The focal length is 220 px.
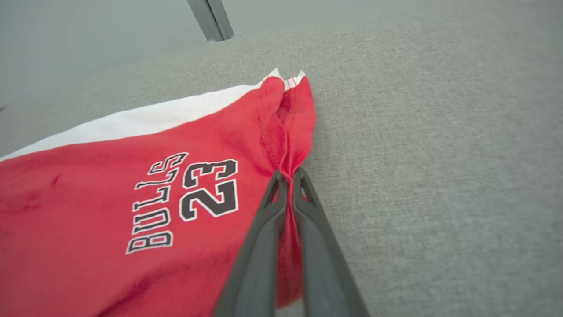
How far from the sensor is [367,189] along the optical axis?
0.12 metres

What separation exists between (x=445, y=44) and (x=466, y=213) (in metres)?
0.15

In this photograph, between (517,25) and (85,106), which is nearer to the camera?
(517,25)

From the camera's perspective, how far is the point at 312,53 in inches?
8.29

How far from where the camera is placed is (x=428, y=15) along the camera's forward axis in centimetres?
21.7

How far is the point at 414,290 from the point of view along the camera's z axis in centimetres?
9.7

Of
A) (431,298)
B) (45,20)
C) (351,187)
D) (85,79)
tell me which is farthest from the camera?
(45,20)

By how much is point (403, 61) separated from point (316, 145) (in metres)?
0.11

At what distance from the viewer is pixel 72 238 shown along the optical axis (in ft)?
0.40

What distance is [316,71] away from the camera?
19.3 cm

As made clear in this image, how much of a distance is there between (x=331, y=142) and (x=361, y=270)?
7.7cm

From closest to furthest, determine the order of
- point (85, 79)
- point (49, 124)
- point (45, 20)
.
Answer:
point (49, 124)
point (85, 79)
point (45, 20)

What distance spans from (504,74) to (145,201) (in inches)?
10.35

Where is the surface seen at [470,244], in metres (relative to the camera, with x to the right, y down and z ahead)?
(0.092, 0.042, 0.102)

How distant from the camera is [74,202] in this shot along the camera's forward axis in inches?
5.26

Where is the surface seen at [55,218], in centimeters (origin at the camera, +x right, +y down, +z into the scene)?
(-14.2, 3.9, 12.9)

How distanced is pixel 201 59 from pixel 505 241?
29.9 centimetres

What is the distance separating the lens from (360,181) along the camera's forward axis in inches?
5.06

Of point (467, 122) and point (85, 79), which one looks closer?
point (467, 122)

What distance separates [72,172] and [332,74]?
0.21m

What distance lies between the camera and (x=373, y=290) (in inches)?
3.93

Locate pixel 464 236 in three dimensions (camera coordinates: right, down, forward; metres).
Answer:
(0.090, 0.039, 0.104)

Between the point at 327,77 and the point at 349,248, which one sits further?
the point at 327,77
